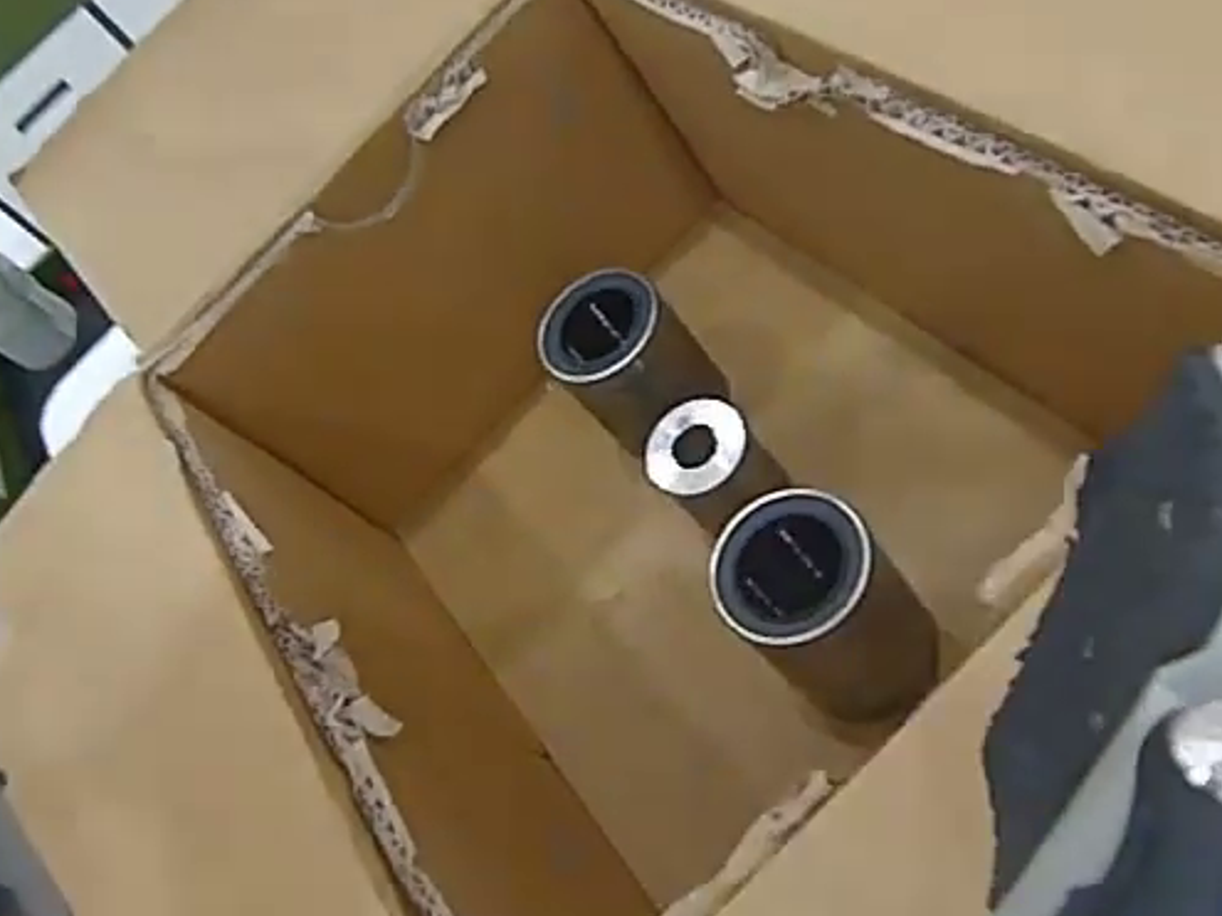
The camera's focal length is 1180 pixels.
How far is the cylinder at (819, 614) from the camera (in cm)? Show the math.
Physical size ~ 4.4 cm
Edges: (774, 660), (881, 554)
Apparent size = sqrt((881 - 774)**2 + (660 - 554)**2) = 151 px
Distance from the camera = focal length * physical size / apparent size = 1180 * 4.4 / 151 = 34.4 cm
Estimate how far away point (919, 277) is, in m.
0.409
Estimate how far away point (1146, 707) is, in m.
0.077
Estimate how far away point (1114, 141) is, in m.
0.267
